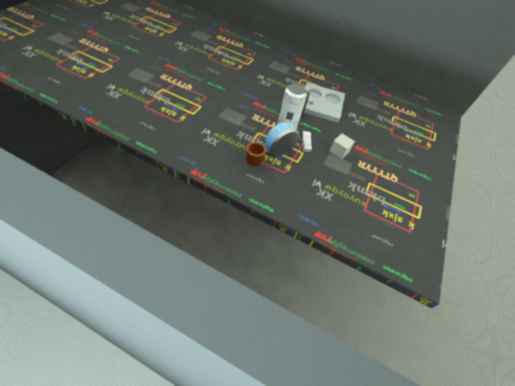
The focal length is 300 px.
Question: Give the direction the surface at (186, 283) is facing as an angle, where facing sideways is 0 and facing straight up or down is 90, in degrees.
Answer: 90°

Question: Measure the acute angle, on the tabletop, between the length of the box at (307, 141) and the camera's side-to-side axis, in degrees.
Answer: 87°

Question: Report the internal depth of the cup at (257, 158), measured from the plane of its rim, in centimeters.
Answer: 3.3 centimeters

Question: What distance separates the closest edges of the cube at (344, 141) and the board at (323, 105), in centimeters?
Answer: 9.5 centimeters

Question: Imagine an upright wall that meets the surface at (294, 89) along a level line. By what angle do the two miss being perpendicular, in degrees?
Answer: 1°

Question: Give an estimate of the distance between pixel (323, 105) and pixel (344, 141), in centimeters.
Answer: 17.9 centimeters

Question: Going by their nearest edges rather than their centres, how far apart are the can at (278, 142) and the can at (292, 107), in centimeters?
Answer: 1.9 centimeters

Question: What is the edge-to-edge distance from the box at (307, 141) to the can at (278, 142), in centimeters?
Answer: 3.0 centimeters

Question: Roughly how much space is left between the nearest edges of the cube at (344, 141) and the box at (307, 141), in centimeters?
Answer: 5.2 centimeters

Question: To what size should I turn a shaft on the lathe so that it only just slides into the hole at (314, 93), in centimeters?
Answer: 4.5 centimeters

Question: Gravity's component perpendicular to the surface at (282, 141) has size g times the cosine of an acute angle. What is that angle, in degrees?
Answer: 89°

